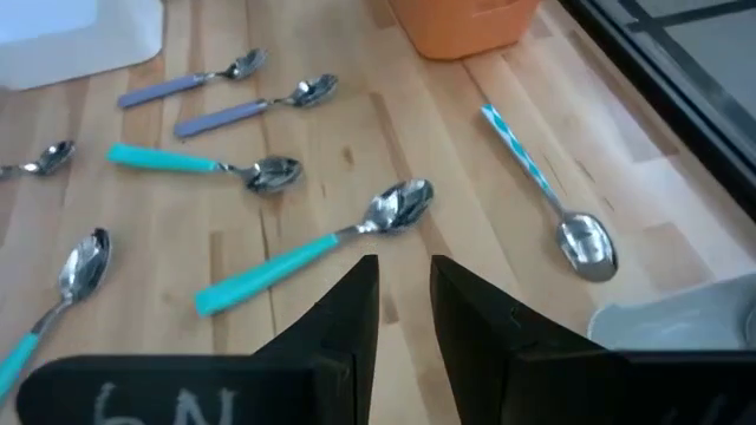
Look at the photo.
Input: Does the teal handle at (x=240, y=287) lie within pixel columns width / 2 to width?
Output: no
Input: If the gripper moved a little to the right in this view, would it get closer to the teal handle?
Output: no
